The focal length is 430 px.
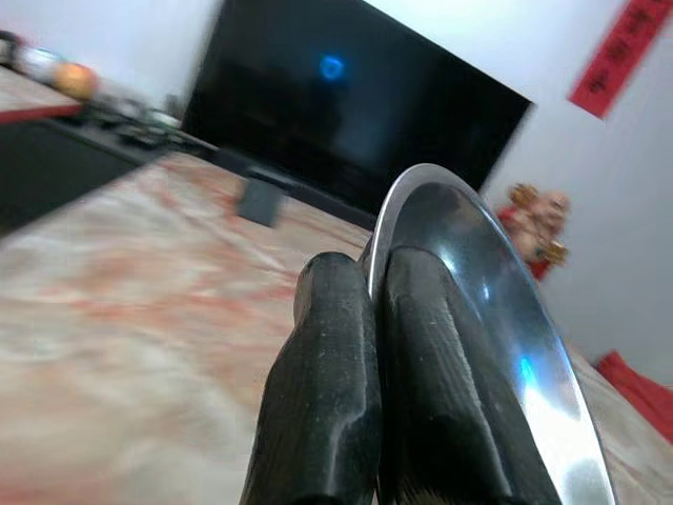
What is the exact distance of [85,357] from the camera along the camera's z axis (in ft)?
0.95

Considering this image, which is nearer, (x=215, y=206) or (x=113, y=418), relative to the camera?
(x=113, y=418)

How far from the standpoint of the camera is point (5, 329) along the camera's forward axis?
281 mm

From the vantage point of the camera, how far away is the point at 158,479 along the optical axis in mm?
236

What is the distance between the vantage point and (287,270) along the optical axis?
0.56m

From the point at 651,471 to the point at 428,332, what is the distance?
25.28 inches

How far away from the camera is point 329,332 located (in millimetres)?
64

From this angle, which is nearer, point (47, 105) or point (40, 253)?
point (40, 253)

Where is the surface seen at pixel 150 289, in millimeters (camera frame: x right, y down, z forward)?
(-175, 34, 392)

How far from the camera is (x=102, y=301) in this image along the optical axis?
348mm

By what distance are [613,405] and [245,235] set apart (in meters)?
0.63

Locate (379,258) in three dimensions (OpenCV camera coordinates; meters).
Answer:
(0.009, 0.001, 0.097)

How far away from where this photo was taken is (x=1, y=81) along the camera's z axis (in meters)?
0.77

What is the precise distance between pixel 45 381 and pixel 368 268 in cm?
26.0

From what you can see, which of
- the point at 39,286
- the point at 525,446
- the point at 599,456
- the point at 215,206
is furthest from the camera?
the point at 215,206

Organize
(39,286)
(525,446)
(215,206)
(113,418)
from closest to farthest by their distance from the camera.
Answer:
(525,446)
(113,418)
(39,286)
(215,206)

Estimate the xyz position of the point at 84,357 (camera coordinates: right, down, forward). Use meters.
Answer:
(-0.174, 0.071, 0.289)

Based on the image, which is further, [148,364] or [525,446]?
[148,364]

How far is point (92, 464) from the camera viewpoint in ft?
0.75

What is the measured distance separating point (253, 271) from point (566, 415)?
0.38m

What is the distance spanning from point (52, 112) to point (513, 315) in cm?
89.7

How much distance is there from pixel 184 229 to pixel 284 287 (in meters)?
0.15

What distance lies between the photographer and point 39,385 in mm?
255
